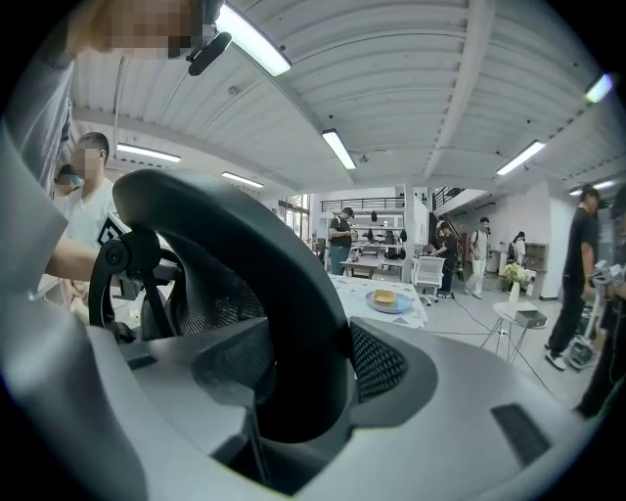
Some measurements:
> Range to point (309, 156) in cm? Round it.
288
> Along the camera's optical axis, how much farther is point (316, 156) than point (314, 115) in cm? Round it.
121
> Estimate how far point (314, 202) lies from point (215, 214) in the physical scene. Report lengths in cm. Round it.
581
> Order point (366, 296) and point (314, 202) by distance to the camera: which is closest?
point (366, 296)
> Which of point (215, 214) and point (416, 151) is at the front, depth-wise?
point (215, 214)
